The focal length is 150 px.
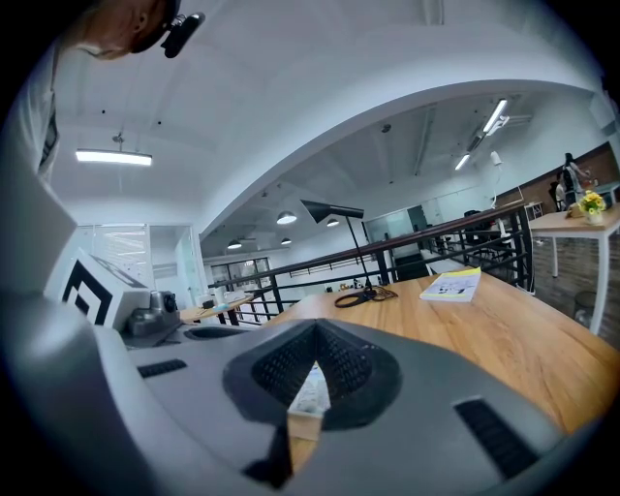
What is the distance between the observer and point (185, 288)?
2.923 meters

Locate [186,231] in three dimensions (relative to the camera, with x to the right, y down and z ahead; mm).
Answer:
(-2916, -382, 2719)

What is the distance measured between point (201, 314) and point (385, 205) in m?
6.677

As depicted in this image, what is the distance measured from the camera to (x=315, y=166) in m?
3.979

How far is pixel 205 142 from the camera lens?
2077 mm

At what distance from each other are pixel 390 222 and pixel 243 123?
242.54 inches

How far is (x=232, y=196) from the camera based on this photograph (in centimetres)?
202.0

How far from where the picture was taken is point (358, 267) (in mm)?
6048

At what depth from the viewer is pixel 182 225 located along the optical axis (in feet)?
8.241

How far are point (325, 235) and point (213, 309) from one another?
5372 mm

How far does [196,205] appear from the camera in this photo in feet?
9.212

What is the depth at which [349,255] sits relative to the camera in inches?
48.51

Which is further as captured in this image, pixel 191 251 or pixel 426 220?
pixel 426 220

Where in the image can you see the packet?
(313, 387)

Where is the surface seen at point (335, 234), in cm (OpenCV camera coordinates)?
(90.9, -54.1, 611.2)

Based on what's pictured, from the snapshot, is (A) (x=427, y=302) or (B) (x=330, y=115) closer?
(A) (x=427, y=302)

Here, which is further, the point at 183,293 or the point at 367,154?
the point at 367,154

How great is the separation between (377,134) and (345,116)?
288.6 centimetres
